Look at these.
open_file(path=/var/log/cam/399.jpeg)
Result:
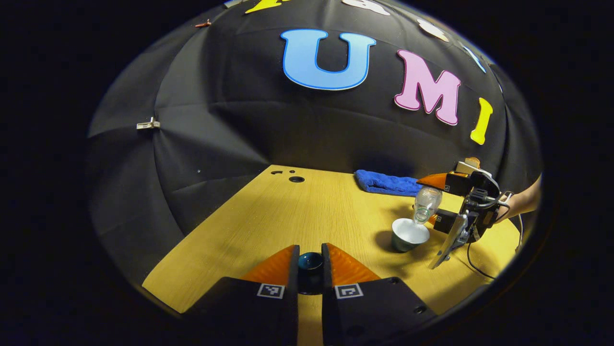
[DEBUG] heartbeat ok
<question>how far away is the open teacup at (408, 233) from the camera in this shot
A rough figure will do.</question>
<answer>about 0.24 m</answer>
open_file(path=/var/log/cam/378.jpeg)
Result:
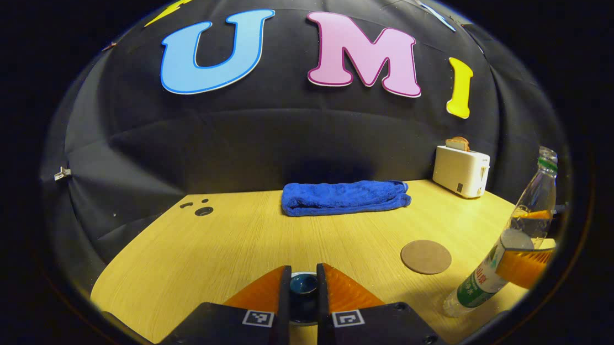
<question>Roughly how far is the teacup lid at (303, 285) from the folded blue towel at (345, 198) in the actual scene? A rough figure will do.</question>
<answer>about 0.40 m</answer>
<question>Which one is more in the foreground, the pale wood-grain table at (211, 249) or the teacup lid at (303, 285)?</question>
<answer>the teacup lid</answer>
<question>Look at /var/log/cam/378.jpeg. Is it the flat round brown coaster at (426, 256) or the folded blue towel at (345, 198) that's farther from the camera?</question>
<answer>the folded blue towel</answer>
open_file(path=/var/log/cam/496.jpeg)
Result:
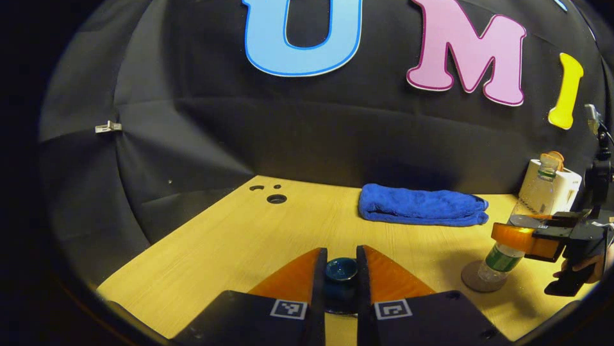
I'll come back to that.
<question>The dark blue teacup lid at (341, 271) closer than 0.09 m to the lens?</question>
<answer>no</answer>
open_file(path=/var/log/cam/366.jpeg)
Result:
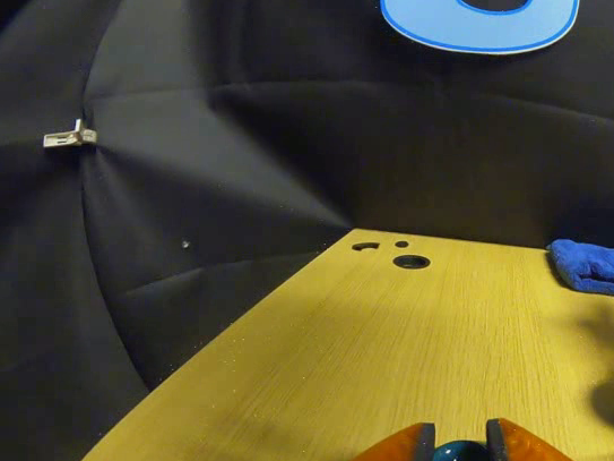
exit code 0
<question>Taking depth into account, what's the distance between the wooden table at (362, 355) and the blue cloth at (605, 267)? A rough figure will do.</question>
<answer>about 0.39 m</answer>
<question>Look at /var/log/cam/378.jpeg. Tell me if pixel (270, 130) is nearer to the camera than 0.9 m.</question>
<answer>yes</answer>
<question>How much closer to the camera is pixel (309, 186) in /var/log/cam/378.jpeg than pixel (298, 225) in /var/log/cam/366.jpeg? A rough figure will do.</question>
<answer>0.16 m</answer>
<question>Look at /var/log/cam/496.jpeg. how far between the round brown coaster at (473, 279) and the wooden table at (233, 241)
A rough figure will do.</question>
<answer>about 0.46 m</answer>
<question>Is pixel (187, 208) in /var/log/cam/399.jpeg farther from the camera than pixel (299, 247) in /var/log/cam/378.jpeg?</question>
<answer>yes</answer>
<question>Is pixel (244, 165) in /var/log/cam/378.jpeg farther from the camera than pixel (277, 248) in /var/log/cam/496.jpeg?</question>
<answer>yes</answer>
